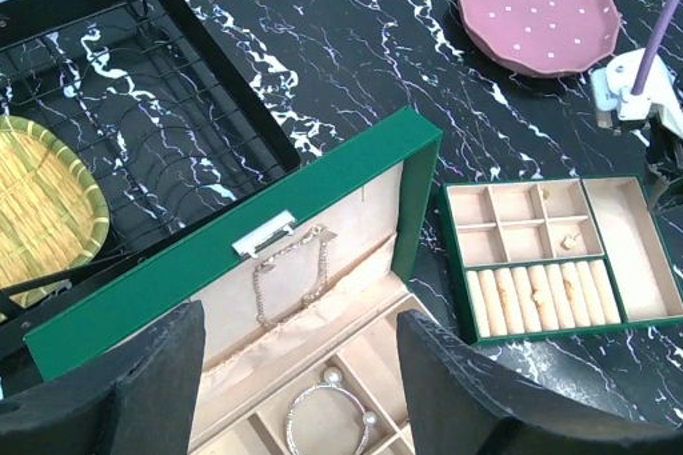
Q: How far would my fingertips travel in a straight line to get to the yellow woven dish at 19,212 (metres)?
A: 0.384 m.
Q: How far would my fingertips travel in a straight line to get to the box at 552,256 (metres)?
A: 0.421 m.
